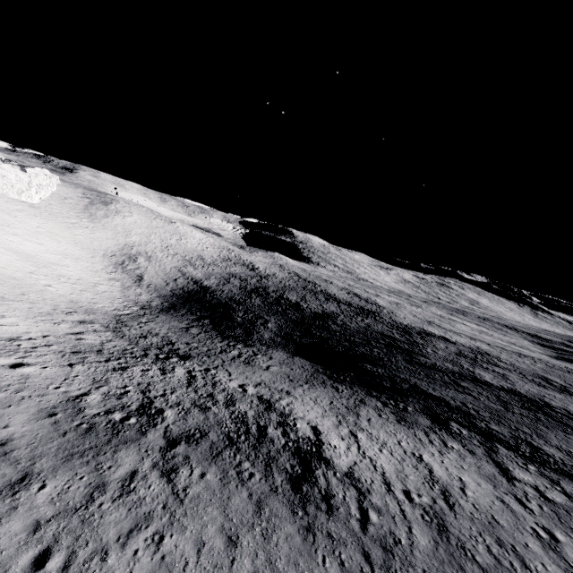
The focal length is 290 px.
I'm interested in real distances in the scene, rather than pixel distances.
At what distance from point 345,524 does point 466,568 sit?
14.7ft

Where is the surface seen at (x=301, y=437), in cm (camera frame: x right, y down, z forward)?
(92, 940, 1784)

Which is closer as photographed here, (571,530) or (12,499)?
(12,499)

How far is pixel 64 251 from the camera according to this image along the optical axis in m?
58.2

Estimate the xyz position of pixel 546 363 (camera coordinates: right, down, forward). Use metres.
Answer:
(57.25, 16.85, 63.06)

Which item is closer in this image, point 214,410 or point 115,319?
point 214,410

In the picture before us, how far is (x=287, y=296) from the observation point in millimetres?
78875

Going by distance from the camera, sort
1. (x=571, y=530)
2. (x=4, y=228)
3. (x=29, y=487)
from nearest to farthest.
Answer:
1. (x=29, y=487)
2. (x=571, y=530)
3. (x=4, y=228)

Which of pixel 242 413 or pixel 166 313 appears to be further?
pixel 166 313

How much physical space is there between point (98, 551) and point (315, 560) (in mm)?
6661

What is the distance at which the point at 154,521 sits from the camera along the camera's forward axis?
9.59 meters

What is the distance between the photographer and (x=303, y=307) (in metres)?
71.4

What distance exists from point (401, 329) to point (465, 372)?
24513 mm

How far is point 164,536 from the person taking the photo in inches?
360

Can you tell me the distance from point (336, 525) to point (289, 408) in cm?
1102

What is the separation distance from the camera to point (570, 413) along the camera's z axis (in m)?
32.6

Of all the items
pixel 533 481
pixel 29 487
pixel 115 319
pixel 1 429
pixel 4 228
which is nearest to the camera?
pixel 29 487

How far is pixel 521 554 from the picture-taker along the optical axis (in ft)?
38.9

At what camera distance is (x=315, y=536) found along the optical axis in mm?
10508

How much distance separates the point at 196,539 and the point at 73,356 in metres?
19.5

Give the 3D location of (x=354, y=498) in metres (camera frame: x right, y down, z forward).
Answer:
(3.10, 9.70, 13.12)

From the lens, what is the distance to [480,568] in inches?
424

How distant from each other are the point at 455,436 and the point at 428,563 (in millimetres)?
14476
